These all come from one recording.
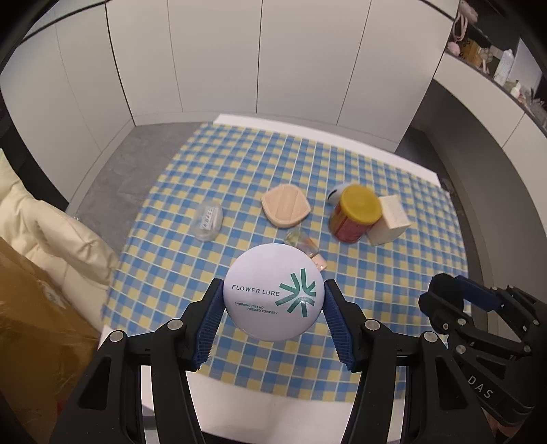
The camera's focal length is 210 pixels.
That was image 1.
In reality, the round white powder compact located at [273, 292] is 5.6 centimeters wide.
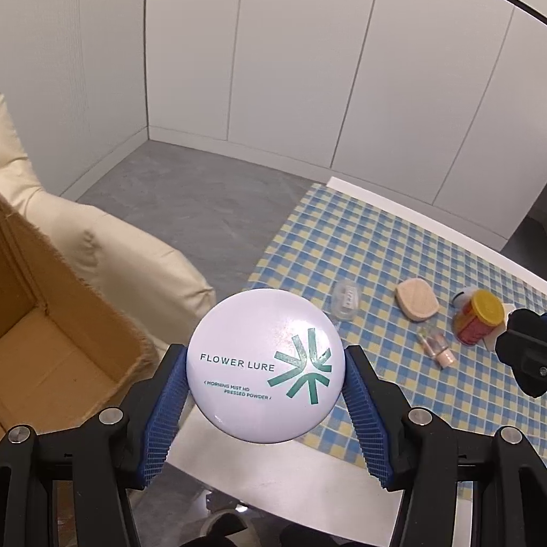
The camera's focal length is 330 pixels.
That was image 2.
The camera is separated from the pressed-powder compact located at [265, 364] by 10.9 centimeters.
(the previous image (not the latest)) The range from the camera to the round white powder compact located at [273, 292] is 10.9 centimeters.
